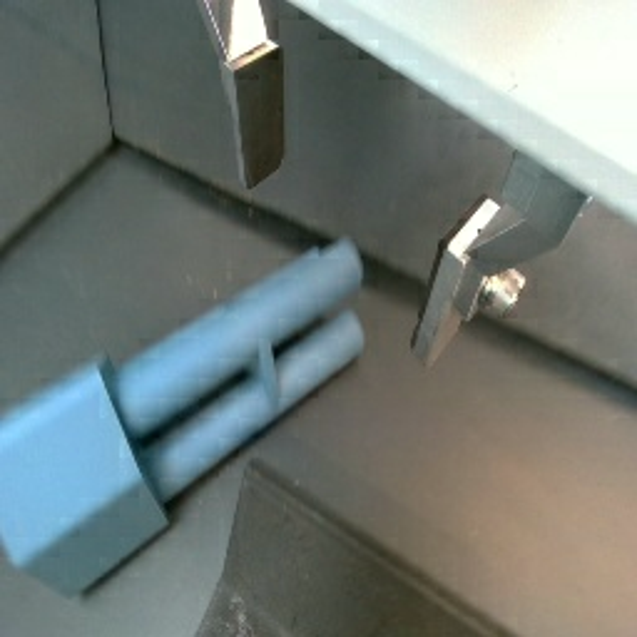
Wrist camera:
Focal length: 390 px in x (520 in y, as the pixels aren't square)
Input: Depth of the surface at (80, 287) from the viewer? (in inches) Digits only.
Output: 9.2
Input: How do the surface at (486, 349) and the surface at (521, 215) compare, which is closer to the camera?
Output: surface at (521, 215)
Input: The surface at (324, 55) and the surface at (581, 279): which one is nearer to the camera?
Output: surface at (581, 279)
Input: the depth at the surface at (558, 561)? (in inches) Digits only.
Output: 6.4
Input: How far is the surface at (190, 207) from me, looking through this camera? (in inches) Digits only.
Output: 10.5
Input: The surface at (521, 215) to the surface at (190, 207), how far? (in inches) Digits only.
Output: 8.6
